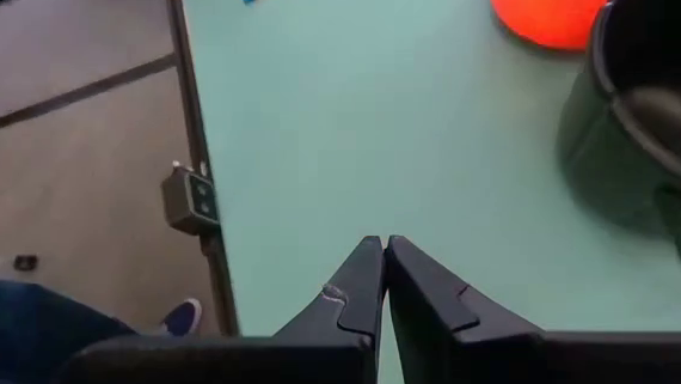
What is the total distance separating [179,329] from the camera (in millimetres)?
1173

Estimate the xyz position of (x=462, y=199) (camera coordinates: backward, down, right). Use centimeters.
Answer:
(-33.9, 0.6, 10.8)

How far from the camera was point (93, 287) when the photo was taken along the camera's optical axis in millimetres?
1347

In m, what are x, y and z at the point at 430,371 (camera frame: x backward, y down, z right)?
(-0.069, 0.032, 0.016)

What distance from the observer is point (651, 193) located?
229mm

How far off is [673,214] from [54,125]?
2.029 m

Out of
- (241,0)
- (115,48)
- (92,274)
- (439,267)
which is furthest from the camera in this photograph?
(115,48)

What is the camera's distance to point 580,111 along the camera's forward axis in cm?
26.3

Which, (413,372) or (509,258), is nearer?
(413,372)

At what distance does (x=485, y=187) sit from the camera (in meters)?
0.337

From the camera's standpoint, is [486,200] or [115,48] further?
[115,48]

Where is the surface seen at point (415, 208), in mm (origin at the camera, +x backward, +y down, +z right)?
(-347, 15, 67)

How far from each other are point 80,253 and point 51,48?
1.068 metres

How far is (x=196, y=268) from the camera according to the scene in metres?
1.278

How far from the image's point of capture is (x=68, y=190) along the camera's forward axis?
1.519m

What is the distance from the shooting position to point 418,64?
394mm

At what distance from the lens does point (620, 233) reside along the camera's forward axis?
299 millimetres

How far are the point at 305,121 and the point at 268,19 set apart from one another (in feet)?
0.496

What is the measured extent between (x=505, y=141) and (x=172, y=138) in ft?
4.521

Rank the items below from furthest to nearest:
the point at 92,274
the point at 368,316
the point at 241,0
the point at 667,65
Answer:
1. the point at 92,274
2. the point at 241,0
3. the point at 667,65
4. the point at 368,316

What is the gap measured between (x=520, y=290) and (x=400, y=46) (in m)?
0.265

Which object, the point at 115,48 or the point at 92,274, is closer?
the point at 92,274

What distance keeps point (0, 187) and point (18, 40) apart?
2.607 ft
